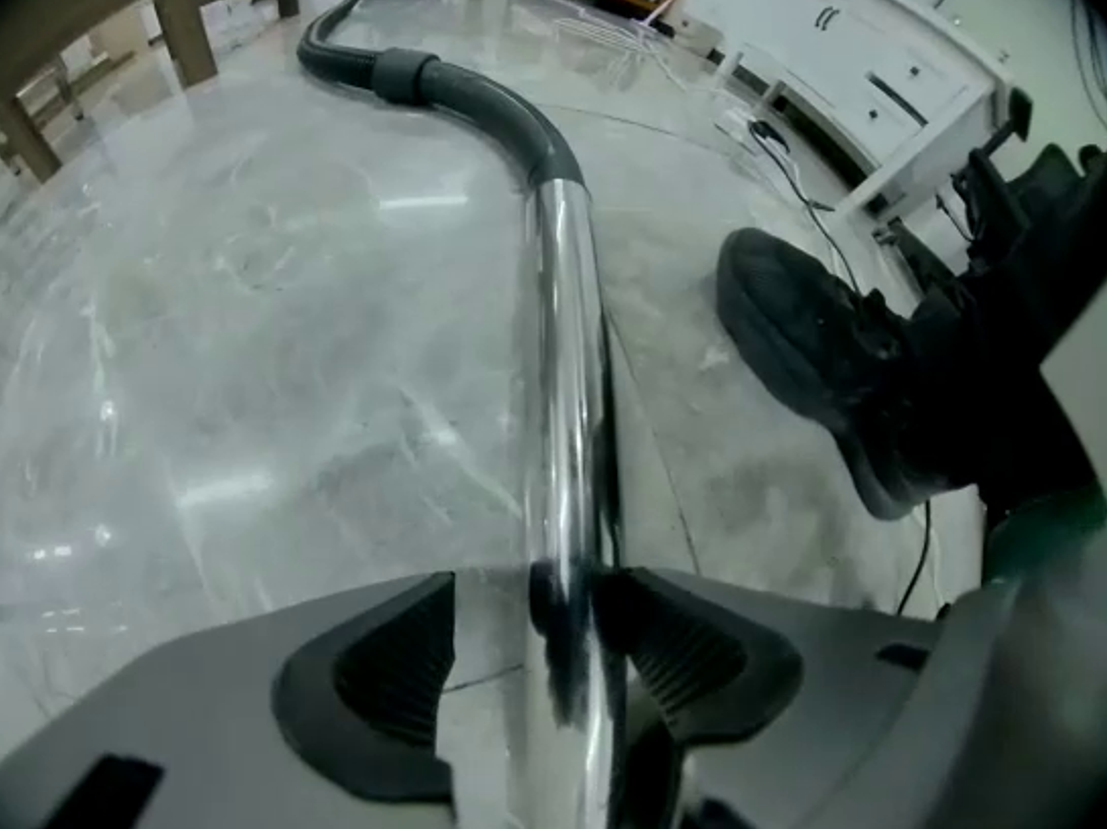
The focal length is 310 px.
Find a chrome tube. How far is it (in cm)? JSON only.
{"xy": [571, 673], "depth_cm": 9.0}
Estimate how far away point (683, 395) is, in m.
0.153
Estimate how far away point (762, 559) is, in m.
0.138
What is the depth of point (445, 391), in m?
0.125
